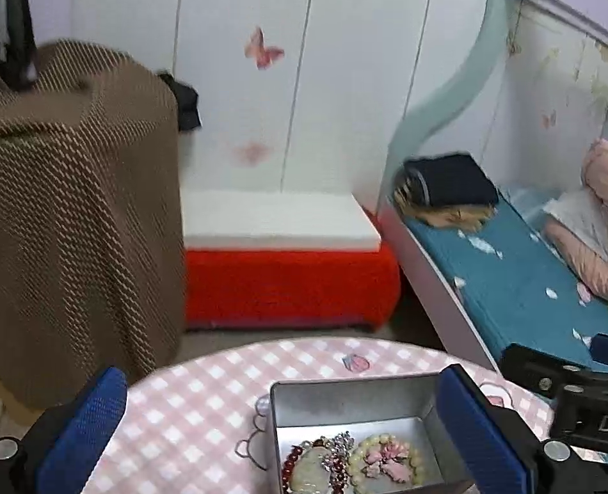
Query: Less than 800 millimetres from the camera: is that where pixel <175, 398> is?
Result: yep
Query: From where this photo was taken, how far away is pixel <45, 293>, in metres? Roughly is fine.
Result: 0.54 metres
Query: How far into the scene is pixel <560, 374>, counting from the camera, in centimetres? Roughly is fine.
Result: 13 centimetres
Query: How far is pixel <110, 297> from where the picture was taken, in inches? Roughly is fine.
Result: 22 inches
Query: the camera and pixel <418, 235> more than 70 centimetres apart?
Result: yep
